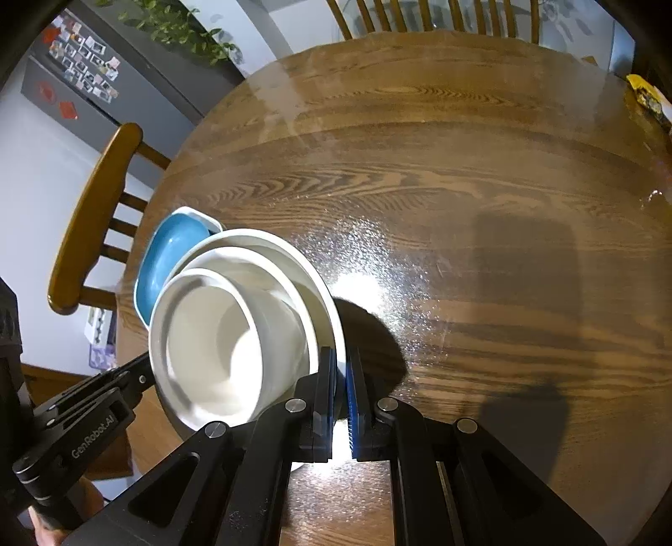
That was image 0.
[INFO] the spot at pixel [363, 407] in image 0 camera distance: 0.077 m
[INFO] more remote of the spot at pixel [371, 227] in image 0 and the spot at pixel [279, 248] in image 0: the spot at pixel [371, 227] in image 0
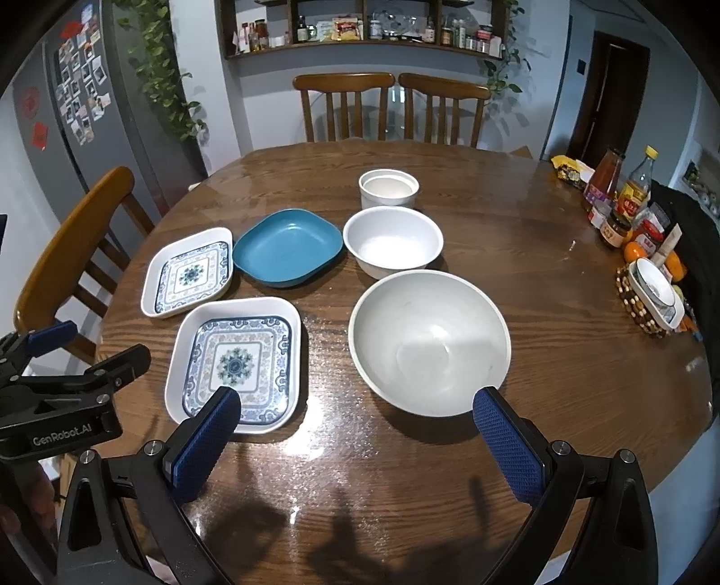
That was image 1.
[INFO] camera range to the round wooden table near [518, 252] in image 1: 0.364 m
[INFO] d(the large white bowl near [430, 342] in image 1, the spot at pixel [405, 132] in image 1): 1.199 m
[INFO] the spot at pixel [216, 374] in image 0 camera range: 0.140 m
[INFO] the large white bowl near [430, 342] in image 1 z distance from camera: 0.274 m
